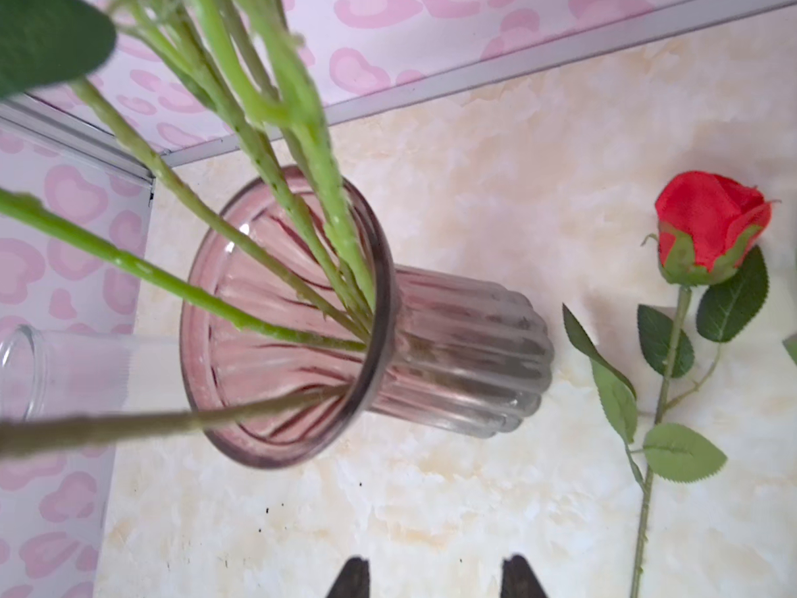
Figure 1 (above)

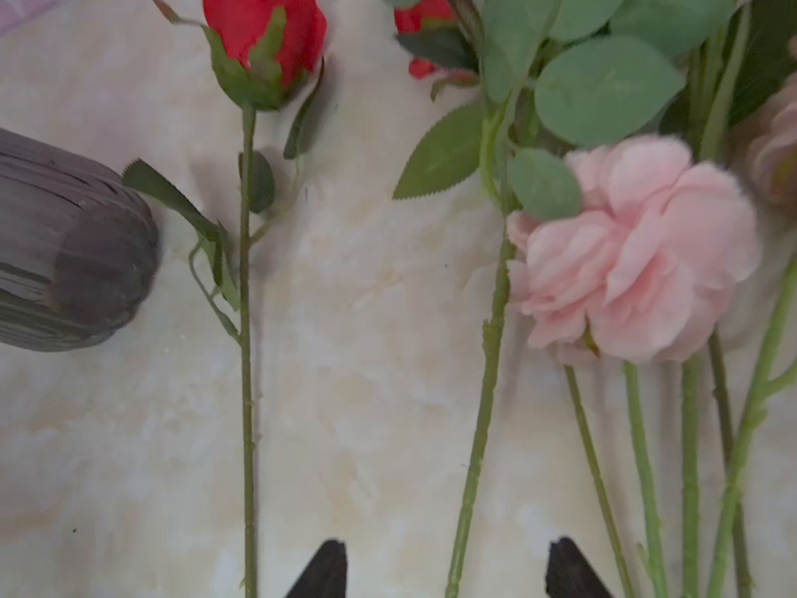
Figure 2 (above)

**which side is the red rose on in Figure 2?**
left

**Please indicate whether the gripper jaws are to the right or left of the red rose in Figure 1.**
left

